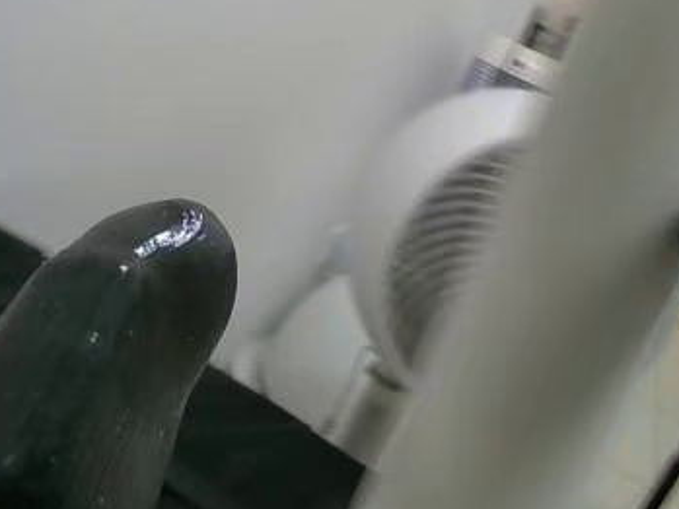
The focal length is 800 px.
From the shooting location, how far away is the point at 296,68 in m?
0.828

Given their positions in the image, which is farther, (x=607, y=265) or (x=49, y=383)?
(x=607, y=265)

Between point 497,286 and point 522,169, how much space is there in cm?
1.5

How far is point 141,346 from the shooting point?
0.072 metres

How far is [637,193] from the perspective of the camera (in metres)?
0.092

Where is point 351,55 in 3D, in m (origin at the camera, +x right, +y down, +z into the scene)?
(0.014, -0.228, 0.882)

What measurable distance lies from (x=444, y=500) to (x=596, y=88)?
58 mm

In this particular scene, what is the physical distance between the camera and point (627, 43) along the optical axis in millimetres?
89

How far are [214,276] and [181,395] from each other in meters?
0.014

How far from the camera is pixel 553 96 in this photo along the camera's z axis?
95mm

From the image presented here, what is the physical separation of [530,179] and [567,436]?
0.034m

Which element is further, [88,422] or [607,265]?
[607,265]

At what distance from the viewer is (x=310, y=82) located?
0.852m

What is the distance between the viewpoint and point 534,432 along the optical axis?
104mm

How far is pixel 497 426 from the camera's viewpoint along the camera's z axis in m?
0.104

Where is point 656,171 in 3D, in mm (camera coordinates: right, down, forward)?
(38, -10, 92)

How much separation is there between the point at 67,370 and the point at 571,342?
0.062 meters

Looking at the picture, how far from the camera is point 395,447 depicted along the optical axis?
4.38 inches

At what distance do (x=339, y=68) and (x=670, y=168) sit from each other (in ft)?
2.666

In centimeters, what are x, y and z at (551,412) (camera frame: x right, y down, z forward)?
(2.8, 2.0, 10.3)
